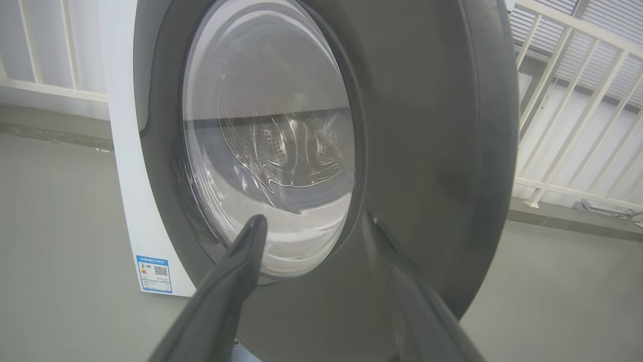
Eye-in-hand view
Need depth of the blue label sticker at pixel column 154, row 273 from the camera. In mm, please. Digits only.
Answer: 539
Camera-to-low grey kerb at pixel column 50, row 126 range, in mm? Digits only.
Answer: 1126
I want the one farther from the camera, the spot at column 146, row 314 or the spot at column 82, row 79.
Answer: spot at column 82, row 79
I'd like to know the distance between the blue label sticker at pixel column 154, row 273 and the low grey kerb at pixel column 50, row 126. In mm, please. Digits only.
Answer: 1237
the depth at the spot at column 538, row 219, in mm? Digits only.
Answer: 1475
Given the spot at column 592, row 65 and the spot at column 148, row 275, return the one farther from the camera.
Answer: spot at column 592, row 65
